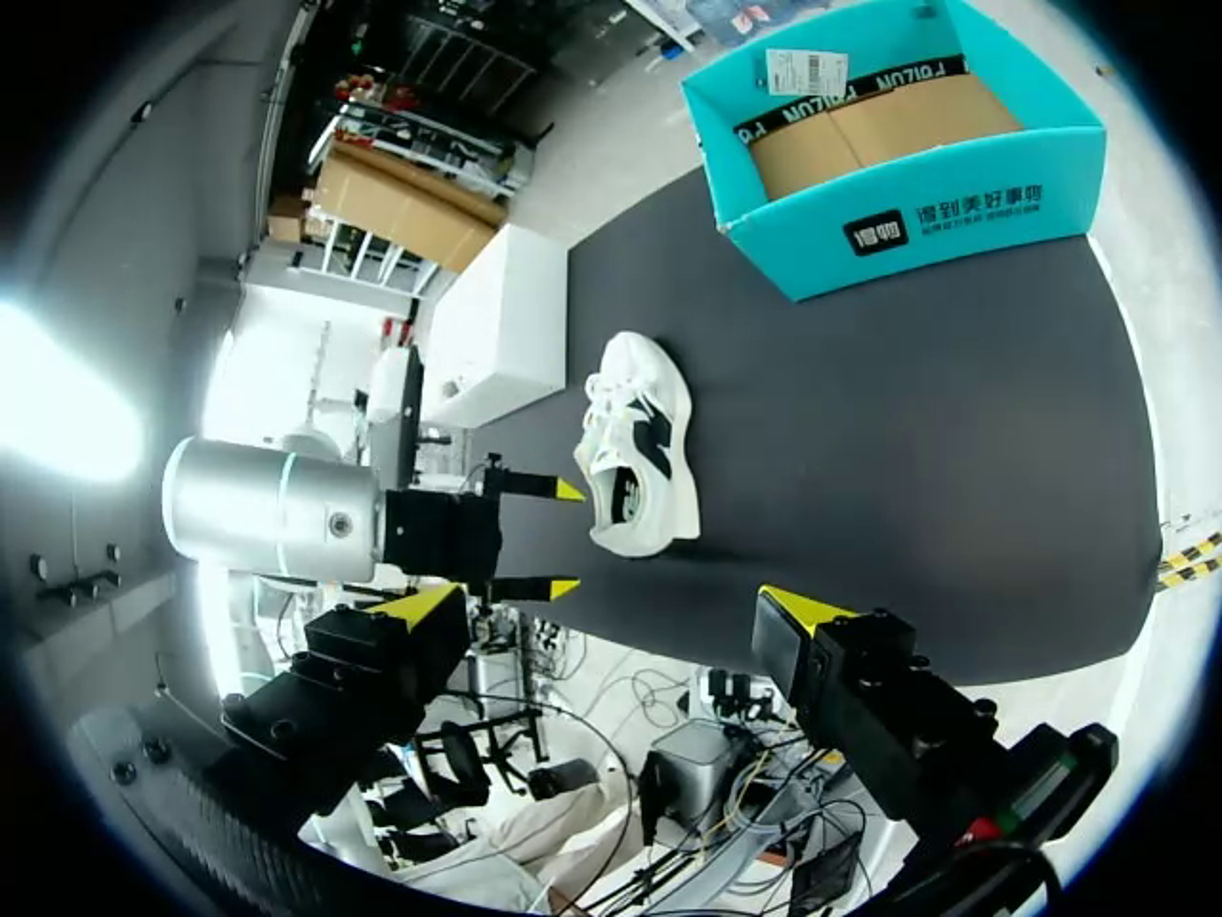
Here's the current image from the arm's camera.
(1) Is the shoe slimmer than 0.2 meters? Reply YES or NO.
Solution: YES
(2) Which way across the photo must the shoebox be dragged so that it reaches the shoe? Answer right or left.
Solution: left
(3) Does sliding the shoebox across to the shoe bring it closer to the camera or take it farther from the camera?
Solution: farther
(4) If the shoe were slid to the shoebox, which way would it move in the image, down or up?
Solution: up
